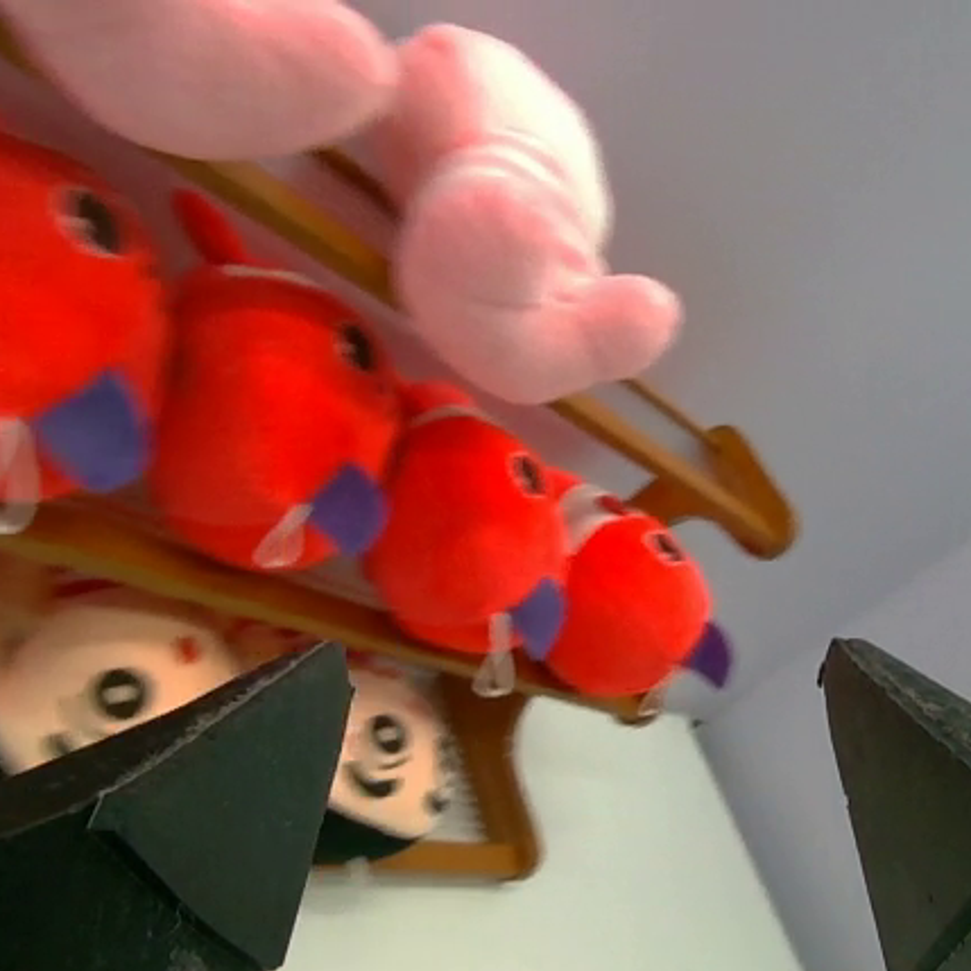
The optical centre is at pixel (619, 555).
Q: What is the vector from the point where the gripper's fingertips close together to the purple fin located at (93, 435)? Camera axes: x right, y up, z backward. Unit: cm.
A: [-15.3, 5.3, -11.5]
